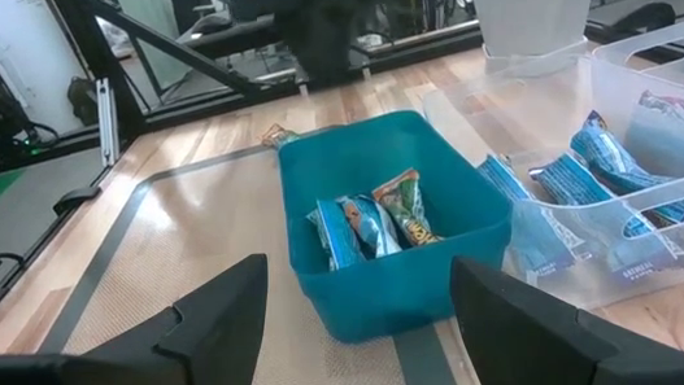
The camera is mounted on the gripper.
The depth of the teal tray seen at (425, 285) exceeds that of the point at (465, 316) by 13.8 cm.
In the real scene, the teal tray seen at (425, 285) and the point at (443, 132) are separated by 26.9 cm, point to point.
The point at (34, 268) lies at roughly 42.7 cm from the camera.
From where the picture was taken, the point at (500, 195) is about 23.7 cm away.
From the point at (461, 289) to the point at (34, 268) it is 48.5 cm.
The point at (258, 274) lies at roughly 9.3 cm from the camera.
